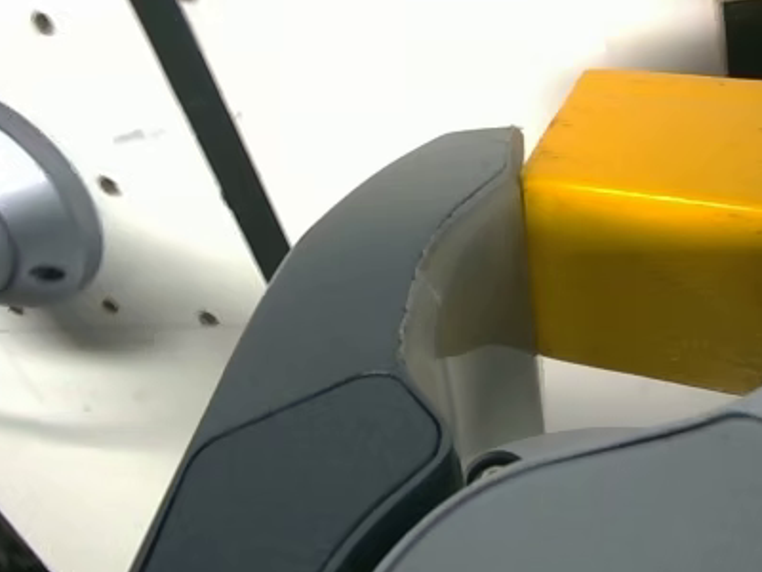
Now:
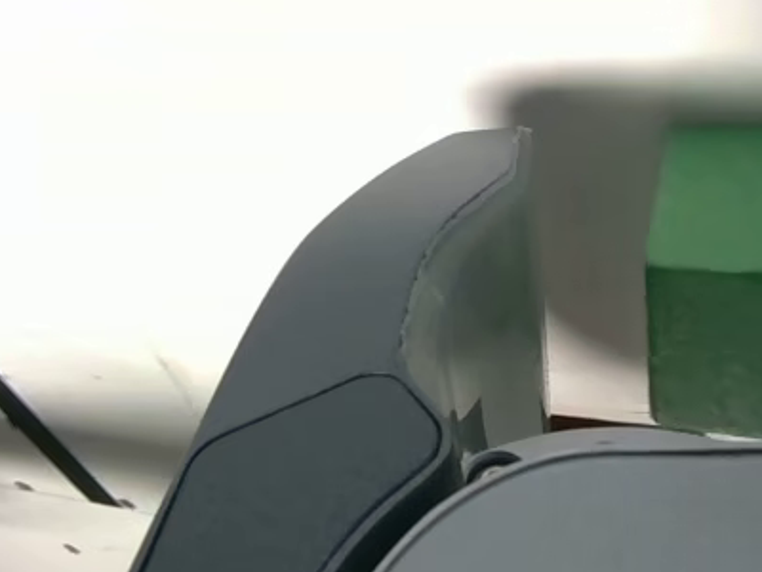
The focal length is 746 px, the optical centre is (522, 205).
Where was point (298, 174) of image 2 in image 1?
out of view
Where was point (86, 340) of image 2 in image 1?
[360, 13]
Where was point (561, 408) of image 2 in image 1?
out of view
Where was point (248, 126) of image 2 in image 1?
out of view
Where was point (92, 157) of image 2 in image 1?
out of view
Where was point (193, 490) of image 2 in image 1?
on the gripper
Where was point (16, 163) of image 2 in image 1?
out of view
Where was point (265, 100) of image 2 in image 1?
out of view
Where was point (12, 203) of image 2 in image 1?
out of view
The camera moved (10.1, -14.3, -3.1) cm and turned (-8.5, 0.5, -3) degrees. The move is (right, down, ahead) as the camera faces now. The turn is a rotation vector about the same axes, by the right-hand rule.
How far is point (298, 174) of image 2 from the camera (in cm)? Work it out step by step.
Match in image 1: out of view, so can't triangulate
Depth ≈ 17.6 cm
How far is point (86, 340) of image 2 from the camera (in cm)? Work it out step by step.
Match in image 1: (360, 13)
Lens distortion: small
With the camera's turn undone = (360, 13) rotated by (8.5, -0.5, 3) degrees = (358, -120)
Disparity in y = -120 − 340 = -460 px
Pixels from centre = -120 − 205 = -325 px
Depth = (focal length × move down − pixels from centre × move ahead) ÷ disparity = (746 × (-14.3) − (-325) × (-3.1)) ÷ (-460) = (-10667.8 − 1007.5) ÷ (-460) = -11675.3 ÷ (-460) = 25.4 cm
